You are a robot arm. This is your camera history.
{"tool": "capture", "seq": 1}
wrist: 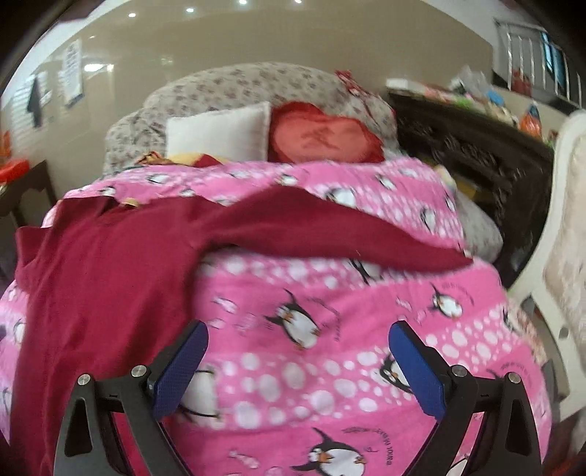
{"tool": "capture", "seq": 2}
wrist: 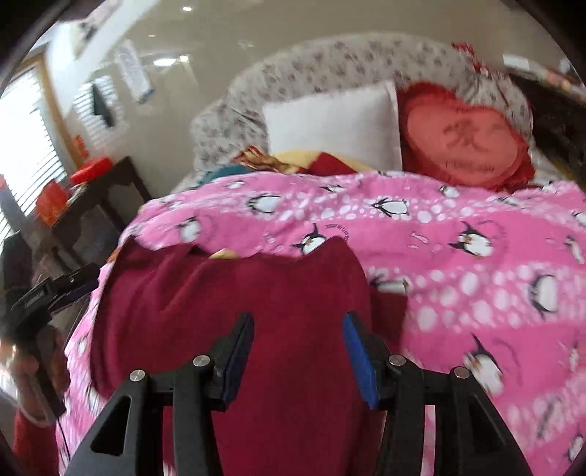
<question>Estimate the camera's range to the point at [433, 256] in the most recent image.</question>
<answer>19.9 centimeters</answer>
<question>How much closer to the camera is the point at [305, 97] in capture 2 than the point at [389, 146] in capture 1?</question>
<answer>29.3 centimeters</answer>
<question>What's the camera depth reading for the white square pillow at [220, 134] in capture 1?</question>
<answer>64.3 centimeters</answer>
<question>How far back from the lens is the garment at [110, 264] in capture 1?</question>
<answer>21.4 centimeters</answer>
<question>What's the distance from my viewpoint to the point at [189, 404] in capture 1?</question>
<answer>13.7 centimeters</answer>
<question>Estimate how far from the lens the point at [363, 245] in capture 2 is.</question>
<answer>23.5 centimeters</answer>
